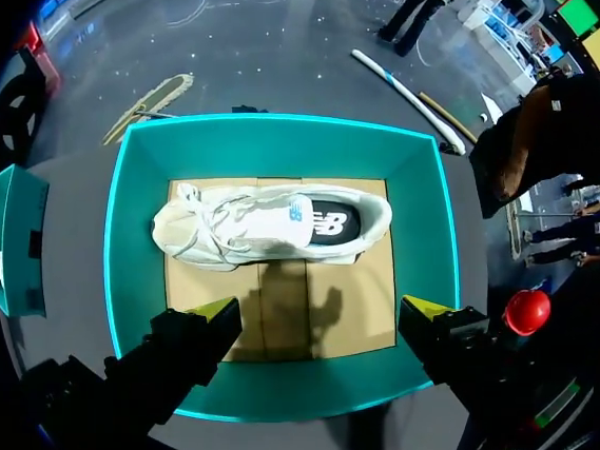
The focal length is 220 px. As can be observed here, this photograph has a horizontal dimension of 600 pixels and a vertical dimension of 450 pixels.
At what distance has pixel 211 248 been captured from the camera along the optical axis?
21.6 centimetres

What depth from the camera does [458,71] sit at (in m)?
1.772

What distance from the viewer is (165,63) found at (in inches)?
46.90

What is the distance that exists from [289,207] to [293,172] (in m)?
0.101

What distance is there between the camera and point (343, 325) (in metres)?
0.302

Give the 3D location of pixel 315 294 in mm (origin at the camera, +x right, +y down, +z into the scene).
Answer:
(21, 99, 306)

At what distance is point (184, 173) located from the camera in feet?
0.943

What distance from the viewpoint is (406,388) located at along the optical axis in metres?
0.172

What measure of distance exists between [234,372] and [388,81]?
195.1 centimetres

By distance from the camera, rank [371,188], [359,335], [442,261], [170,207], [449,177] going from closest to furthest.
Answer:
[442,261]
[170,207]
[359,335]
[371,188]
[449,177]

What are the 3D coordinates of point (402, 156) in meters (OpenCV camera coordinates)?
(0.139, -0.094, 0.273)

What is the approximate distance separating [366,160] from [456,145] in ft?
5.516

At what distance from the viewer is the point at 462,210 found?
0.388m

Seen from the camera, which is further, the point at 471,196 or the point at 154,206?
the point at 471,196

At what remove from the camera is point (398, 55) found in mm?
1579

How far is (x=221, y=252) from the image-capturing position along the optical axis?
221 millimetres

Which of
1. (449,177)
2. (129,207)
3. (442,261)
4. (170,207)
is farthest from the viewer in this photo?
(449,177)

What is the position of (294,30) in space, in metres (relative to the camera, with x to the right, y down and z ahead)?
(-0.091, -1.739, 1.432)

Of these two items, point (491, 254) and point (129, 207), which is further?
point (491, 254)

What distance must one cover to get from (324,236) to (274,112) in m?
1.180

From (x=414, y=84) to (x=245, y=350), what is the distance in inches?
85.95

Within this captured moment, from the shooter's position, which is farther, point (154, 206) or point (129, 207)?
point (154, 206)

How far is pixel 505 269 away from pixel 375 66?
2.082m
